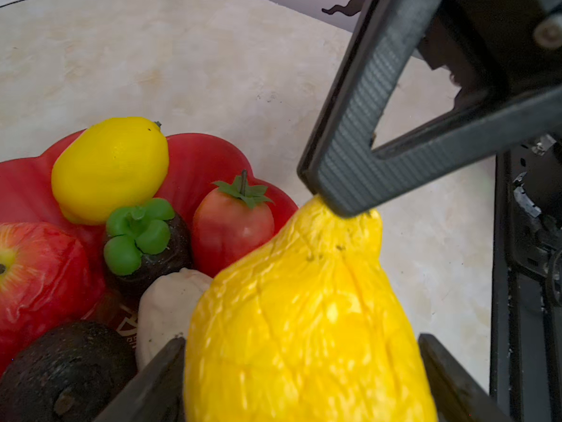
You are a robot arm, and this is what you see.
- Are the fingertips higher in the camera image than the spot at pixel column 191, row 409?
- Yes
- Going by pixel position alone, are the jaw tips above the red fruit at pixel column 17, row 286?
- No
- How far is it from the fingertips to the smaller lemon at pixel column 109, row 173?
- 7.3 in
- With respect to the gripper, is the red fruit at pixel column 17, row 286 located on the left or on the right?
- Left
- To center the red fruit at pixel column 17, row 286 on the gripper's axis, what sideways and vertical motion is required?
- Left: 5.8 in / down: 1.4 in
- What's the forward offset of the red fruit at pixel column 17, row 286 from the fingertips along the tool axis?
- 2.4 in
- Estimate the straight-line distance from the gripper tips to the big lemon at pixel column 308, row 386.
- 1.3 in
